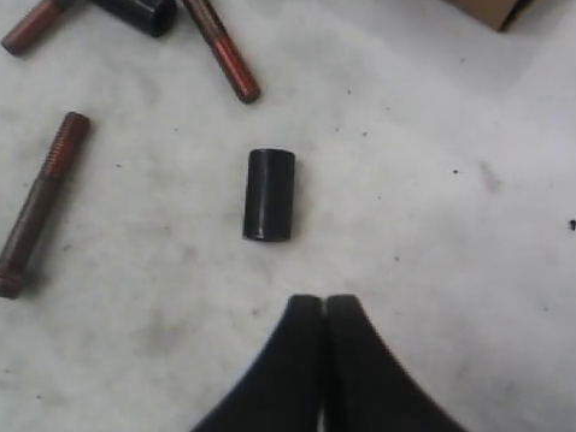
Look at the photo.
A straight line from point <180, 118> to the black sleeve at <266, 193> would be 5.0 centimeters long.
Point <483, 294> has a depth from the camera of 20.8 centimeters.
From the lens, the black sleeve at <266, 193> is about 20.4 centimeters away.
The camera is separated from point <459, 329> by 20.8 centimeters.
